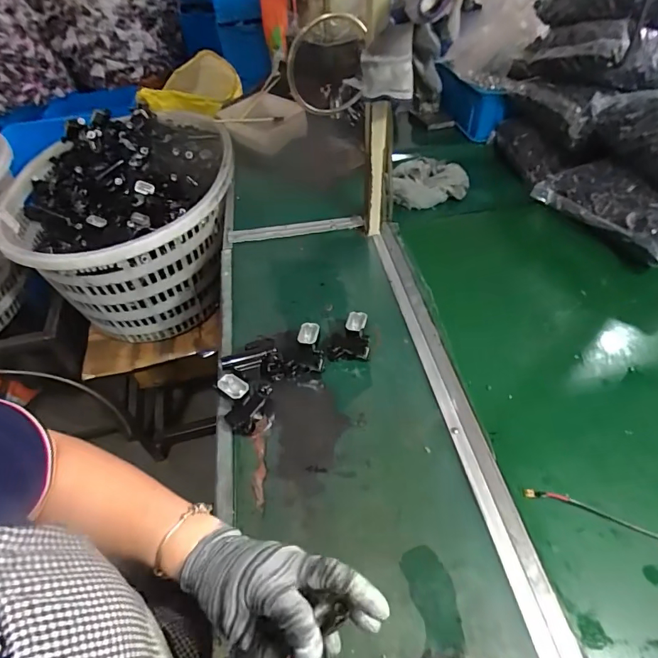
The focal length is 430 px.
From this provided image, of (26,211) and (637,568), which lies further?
(26,211)

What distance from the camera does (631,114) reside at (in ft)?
2.30

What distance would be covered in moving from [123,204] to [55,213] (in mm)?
162

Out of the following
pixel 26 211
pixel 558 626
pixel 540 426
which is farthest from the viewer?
pixel 26 211

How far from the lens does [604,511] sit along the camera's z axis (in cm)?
45.9

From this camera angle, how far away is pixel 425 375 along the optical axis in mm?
590

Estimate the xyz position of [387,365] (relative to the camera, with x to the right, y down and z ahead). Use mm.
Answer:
(83, 51, 604)

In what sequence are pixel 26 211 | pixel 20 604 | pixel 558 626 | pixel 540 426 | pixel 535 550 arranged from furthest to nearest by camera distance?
pixel 26 211 > pixel 540 426 > pixel 535 550 > pixel 558 626 > pixel 20 604

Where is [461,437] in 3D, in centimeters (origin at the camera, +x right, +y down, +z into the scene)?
(16.2, 13.2, 52.0)

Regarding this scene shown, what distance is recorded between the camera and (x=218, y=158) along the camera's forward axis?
1070 millimetres

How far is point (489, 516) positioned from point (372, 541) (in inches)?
4.97

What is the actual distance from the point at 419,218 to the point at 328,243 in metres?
0.22

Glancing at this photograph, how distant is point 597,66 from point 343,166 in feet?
1.70

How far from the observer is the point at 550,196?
2.729ft

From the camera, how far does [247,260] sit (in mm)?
789

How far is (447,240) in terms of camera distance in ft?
2.83

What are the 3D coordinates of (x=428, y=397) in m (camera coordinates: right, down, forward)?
(0.132, 0.090, 0.565)

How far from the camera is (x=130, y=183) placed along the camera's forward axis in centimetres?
104.2

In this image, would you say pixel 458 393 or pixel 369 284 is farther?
pixel 369 284

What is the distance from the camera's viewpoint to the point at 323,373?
600 millimetres

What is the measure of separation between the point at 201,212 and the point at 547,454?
725 millimetres

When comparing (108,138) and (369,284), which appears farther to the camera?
(108,138)

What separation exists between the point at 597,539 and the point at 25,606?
492 millimetres
